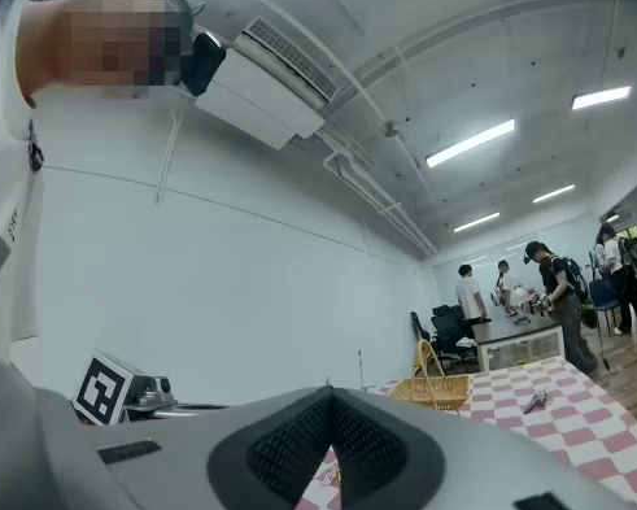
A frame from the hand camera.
Along the camera's viewing axis, pixel (282, 177) is 2.0 metres out.
The camera is separated from pixel (323, 366) by 1.4 metres.
From where the picture was taken, pixel (304, 384) is about 1.3 metres away.
The camera is separated from pixel (216, 327) by 1.0 metres.
